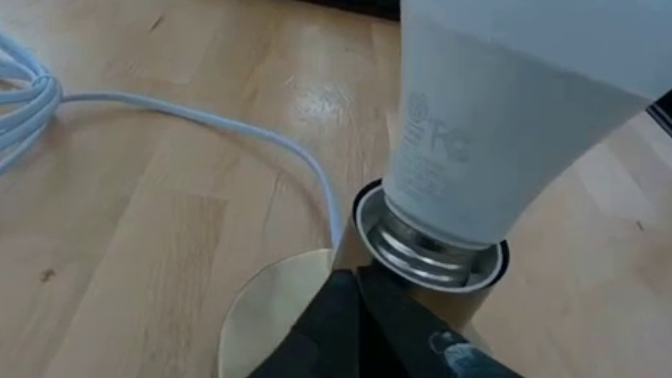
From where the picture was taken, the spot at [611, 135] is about 14.7 inches away.
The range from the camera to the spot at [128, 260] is 7.3 inches.
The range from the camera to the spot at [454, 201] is 4.0 inches.
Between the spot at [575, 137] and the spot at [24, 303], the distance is 7.0 inches.
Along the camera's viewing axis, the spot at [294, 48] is 14.5 inches out.
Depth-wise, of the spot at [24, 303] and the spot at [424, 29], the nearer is the spot at [424, 29].
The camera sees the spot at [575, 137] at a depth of 3.5 inches.
